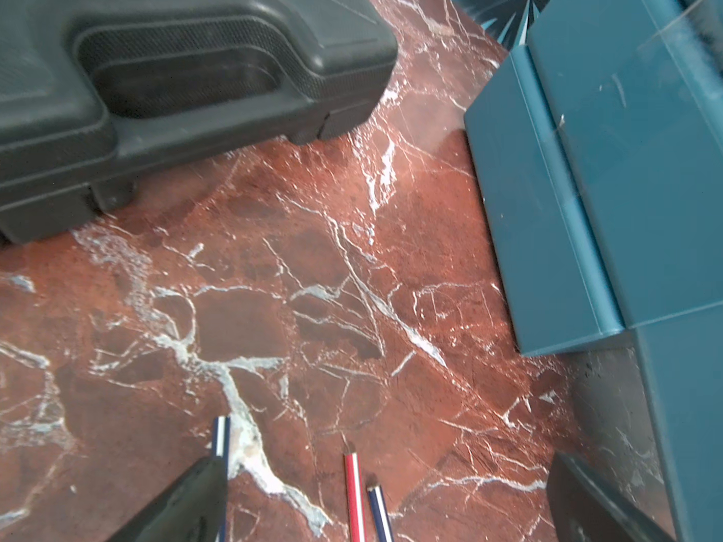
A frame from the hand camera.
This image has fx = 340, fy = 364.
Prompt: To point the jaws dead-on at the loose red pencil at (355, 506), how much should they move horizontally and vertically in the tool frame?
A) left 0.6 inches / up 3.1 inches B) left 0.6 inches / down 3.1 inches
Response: B

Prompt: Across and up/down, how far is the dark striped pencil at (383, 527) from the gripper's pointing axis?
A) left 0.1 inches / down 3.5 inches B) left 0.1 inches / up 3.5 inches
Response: A

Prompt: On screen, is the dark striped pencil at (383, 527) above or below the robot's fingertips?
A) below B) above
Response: A

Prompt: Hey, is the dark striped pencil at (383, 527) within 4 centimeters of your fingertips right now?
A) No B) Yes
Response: A

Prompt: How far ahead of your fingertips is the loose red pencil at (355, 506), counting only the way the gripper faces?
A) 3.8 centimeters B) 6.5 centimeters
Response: A

